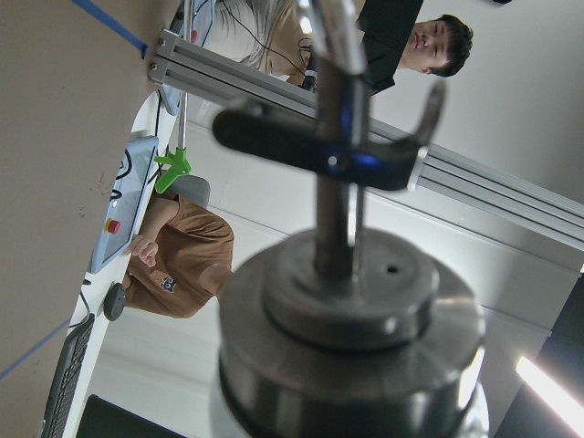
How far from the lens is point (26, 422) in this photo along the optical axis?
60.1cm

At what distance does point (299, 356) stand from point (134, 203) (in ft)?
3.242

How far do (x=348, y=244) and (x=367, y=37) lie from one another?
1166 millimetres

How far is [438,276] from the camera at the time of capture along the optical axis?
0.484 ft

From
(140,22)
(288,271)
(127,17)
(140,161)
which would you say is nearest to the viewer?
(288,271)

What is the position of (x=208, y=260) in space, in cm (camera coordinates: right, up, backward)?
(-34.0, -17.2, -169.5)

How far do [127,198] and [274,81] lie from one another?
55.3 centimetres

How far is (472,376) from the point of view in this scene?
0.135m

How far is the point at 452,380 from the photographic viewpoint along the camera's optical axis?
0.125 meters

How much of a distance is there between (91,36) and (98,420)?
69.1cm

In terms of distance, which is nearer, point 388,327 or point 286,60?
point 388,327

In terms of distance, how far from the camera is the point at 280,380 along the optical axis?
0.411ft

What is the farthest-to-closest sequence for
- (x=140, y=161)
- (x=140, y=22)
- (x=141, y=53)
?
1. (x=140, y=161)
2. (x=141, y=53)
3. (x=140, y=22)

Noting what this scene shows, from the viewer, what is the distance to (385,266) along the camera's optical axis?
0.495 ft

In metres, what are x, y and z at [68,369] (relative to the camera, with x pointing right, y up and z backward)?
(-0.546, -0.369, -1.025)

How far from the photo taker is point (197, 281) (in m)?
1.686

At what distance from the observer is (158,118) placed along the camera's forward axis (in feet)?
3.478

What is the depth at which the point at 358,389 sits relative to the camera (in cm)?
12.1

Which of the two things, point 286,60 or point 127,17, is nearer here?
point 127,17

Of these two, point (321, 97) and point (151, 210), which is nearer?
point (321, 97)

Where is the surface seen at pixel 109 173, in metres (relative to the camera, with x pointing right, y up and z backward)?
(-0.249, 0.060, -0.575)

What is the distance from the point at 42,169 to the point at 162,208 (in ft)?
3.649

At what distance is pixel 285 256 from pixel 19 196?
32.2 cm
